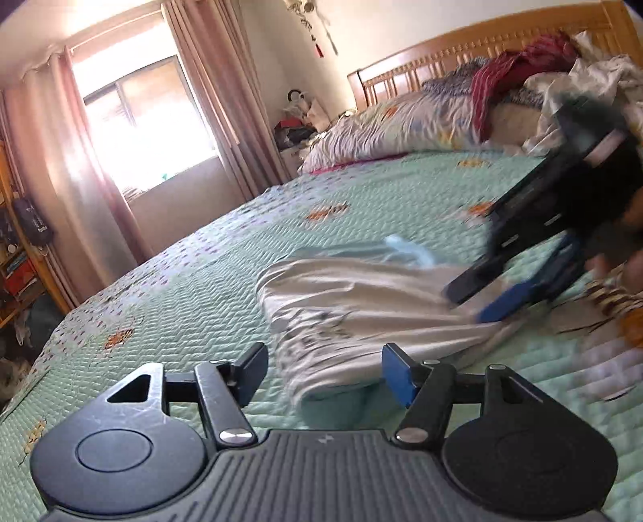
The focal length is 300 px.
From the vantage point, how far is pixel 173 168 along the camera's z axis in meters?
2.231

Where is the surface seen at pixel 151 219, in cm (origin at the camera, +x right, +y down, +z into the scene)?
(-132.9, -43.5, 195.6)

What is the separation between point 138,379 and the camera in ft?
0.267

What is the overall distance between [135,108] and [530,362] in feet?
10.322

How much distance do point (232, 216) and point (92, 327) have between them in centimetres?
80.3

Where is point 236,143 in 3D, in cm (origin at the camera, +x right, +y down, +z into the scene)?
(-69.5, -102.4, 207.2)

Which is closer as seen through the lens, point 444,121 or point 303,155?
point 444,121

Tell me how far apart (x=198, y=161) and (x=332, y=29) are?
143.0 cm

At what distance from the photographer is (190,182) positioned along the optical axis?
81.64 inches

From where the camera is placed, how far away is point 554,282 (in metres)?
0.164

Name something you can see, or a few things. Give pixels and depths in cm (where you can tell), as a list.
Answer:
- white garment [362, 297]
- green quilted bedspread [193, 297]: 57.0 cm
- wooden headboard [462, 48]: 99.0 cm

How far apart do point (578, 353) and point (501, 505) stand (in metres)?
0.197

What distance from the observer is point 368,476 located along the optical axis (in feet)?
0.159

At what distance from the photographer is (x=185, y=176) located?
2.050m

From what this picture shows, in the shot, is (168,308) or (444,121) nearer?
(168,308)

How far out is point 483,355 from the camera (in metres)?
0.191

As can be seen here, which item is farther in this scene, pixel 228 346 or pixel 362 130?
pixel 362 130

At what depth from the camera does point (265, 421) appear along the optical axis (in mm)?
222
